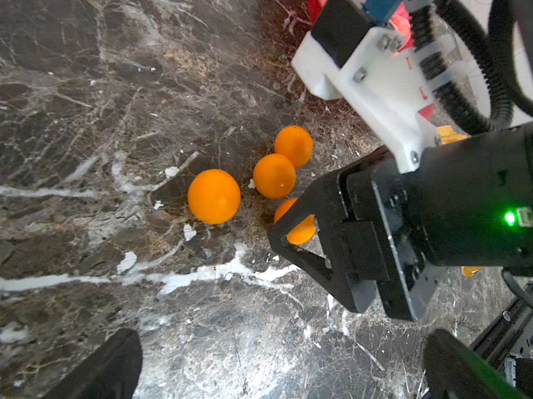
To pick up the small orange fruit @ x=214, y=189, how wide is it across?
32 millimetres

